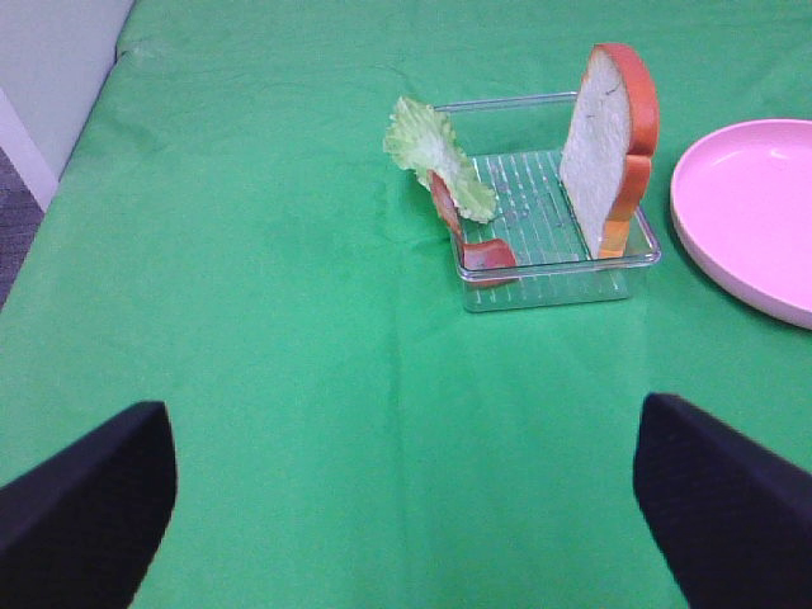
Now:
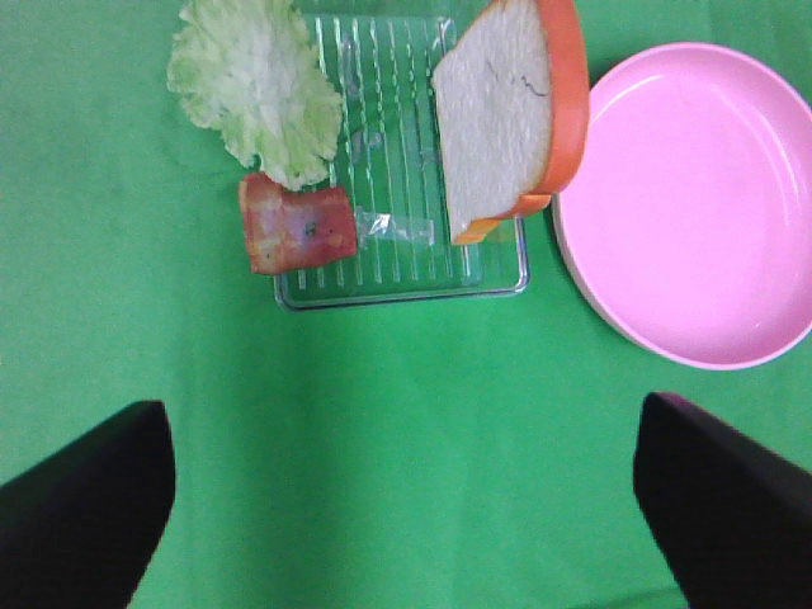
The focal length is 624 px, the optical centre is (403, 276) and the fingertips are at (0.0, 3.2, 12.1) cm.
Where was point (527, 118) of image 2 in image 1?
[613, 110]
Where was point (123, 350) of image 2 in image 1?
[351, 344]
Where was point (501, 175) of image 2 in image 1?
[611, 165]
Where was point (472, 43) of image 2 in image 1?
[576, 119]
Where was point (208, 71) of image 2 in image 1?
[406, 146]
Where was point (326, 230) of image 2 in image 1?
[493, 262]
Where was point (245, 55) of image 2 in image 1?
[427, 143]
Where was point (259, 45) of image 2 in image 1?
[436, 142]
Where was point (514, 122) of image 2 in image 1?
[608, 123]
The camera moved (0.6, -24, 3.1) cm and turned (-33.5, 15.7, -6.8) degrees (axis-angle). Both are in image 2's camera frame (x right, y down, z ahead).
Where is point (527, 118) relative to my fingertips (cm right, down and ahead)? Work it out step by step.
Match in image 1: (613, 110)
Lens distortion: small
Without the rotation = (613, 110) rotated by (33.5, -15.7, 6.8) degrees = (527, -359)
Parallax in y = -359 − 118 = -477 px
Pixels from centre = -359 − 276 = -635 px
Depth = (focal length × move down − pixels from centre × move ahead) ÷ parallax = (624 × (-24) − (-635) × 3.1) ÷ (-477) = (-14976 − (-1968.5)) ÷ (-477) = -13007.5 ÷ (-477) = 27.3 cm
Right of the camera = (x − centre x) × depth ÷ focal length = (527 − 403) × 27.3 ÷ 624 = 5.4 cm
Down from the camera = (y − centre y) × depth ÷ focal length = (118 − 276) × 27.3 ÷ 624 = -6.9 cm
Offset = (right, down, depth) − fingertips = (5.4, -6.9, 27.3) − (0.0, 3.2, 12.1) = (5.4, -10.1, 15.2) cm
Between the fingers? no
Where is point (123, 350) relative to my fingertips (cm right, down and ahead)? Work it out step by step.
Match in image 1: (351, 344)
Lens distortion: small
Without the rotation = (351, 344) rotated by (33.5, -15.7, 6.8) degrees = (162, -78)
Parallax in y = -78 − 350 = -428 px
Pixels from centre = -78 − 276 = -354 px
Depth = (focal length × move down − pixels from centre × move ahead) ÷ parallax = (624 × (-24) − (-354) × 3.1) ÷ (-428) = (-14976 − (-1097.4)) ÷ (-428) = -13878.6 ÷ (-428) = 32.4 cm
Right of the camera ≈ -14.4 cm
Down from the camera ≈ 3.8 cm
Offset = (right, down, depth) − fingertips = (-14.4, 3.8, 32.4) − (0.0, 3.2, 12.1) = (-14.4, 0.6, 20.3) cm
Between the fingers? no
